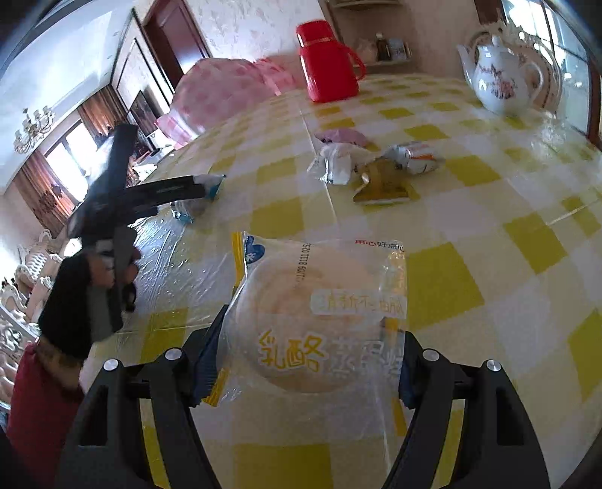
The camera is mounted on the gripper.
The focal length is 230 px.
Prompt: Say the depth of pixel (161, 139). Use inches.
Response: 116.7 in

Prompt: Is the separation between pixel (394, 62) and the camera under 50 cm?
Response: nope

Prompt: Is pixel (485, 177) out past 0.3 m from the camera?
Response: nope

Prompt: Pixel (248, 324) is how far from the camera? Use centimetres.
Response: 8.5 cm

